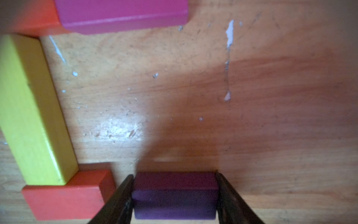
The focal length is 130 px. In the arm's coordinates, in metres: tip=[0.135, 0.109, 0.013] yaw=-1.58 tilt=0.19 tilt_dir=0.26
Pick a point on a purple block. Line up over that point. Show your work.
Purple block: at (174, 182)
Where the gripper would land: (176, 181)
Gap right in the image ≈ 0.000 m
Gap up in the image ≈ 0.006 m
Image right, in the arm's axes = (cos(yaw), sin(yaw)) = (cos(-1.58), sin(-1.58)) = (-0.009, -1.000)
Image up, in the arm's axes = (-sin(yaw), cos(yaw)) = (1.000, -0.009)
Move = gap right · image right + gap up · image up = 0.000 · (-0.009, -1.000) + 0.006 · (1.000, -0.009) = (0.006, 0.000) m
Target = tip + move = (0.135, 0.109) + (0.006, 0.000) = (0.141, 0.109) m
Distance to move = √(0.006² + 0.000²) = 0.006 m
Lined up already (within 0.02 m)? 0.006 < 0.02, so yes
